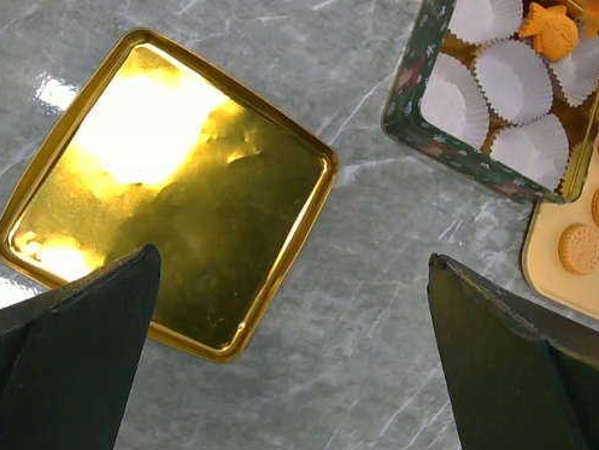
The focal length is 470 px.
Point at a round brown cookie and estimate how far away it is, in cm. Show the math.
Pixel: (581, 241)
Edge pixels: (579, 223), (579, 274)
Apparent size = 274 - 223 = 51 px
Actual size ≈ 4.7 cm
Depth = focal length * actual size / apparent size = 470 * 4.7 / 51 = 43.3 cm
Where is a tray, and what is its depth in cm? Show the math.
Pixel: (165, 155)
Edge pixels: (51, 131), (290, 265)
Apparent size = sqrt((290 - 51)^2 + (265 - 131)^2) = 274 px
Actual size ≈ 18.2 cm
Depth = focal length * actual size / apparent size = 470 * 18.2 / 274 = 31.2 cm
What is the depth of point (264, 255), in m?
0.346
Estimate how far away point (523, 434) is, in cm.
8.2
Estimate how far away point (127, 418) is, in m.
0.315
